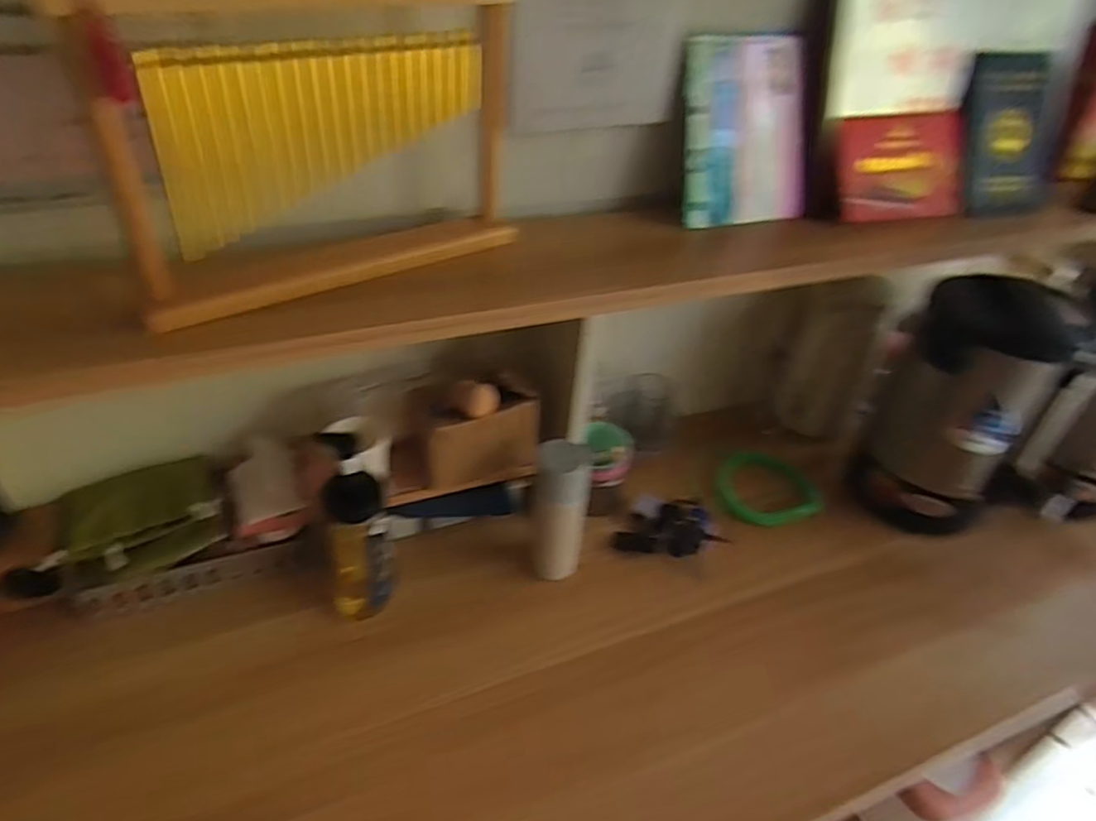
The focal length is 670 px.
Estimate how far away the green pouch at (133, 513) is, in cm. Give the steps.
Endpoints: (57, 543), (225, 500)
Physical size ~ 20.5 cm
Size in pixels = sqrt((225 - 57)**2 + (543 - 500)**2) = 173 px
Depth = focal length * physical size / size in pixels = 670 * 20.5 / 173 = 79.4 cm
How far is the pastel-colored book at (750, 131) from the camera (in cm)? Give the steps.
Endpoints: (743, 34), (742, 224)
Physical size ~ 23.7 cm
Size in pixels = sqrt((743 - 742)**2 + (224 - 34)**2) = 190 px
Depth = focal length * physical size / size in pixels = 670 * 23.7 / 190 = 83.6 cm
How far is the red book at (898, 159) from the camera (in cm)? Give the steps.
Endpoints: (835, 166), (960, 166)
Physical size ~ 16.9 cm
Size in pixels = 960 - 835 = 125 px
Depth = focal length * physical size / size in pixels = 670 * 16.9 / 125 = 90.6 cm
